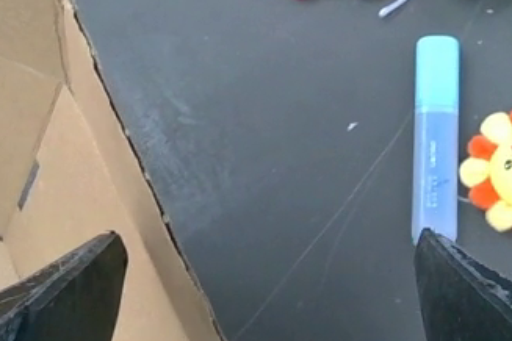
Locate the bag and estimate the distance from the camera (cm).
I can't find the bag in this picture.

